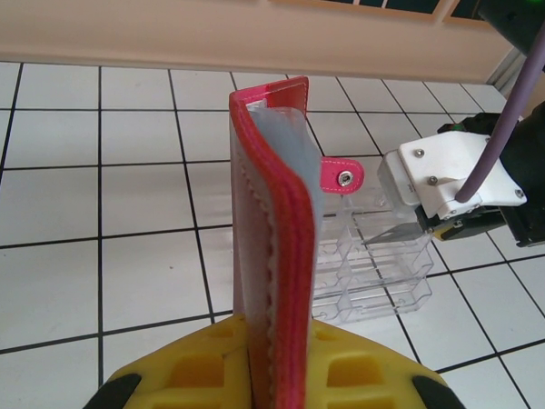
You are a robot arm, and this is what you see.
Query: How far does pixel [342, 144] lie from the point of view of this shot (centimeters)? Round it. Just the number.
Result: 55
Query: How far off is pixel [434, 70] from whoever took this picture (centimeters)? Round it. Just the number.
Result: 77
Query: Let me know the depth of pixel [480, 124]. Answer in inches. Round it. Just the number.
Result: 10
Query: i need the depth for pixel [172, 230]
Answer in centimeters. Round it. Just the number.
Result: 39
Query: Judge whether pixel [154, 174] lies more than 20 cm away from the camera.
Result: yes
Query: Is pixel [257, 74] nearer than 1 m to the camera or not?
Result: yes
